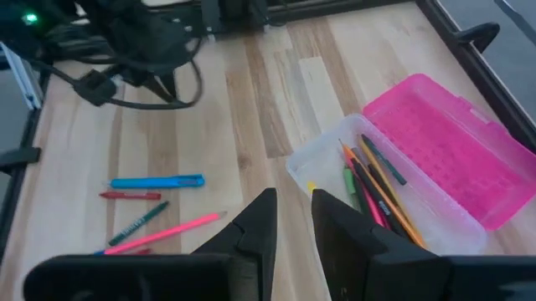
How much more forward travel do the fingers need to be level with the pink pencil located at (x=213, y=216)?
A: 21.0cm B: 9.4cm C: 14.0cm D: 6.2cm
A: 21.0cm
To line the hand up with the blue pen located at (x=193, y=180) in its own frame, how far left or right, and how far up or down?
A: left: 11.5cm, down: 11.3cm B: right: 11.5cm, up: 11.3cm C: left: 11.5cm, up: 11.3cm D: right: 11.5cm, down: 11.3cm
A: left: 11.5cm, down: 11.3cm
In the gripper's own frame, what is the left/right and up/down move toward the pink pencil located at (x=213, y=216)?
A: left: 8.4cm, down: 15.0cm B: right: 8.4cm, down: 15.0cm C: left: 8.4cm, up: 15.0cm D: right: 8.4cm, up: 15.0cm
A: left: 8.4cm, down: 15.0cm
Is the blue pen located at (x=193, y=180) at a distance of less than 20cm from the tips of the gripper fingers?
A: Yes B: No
B: No
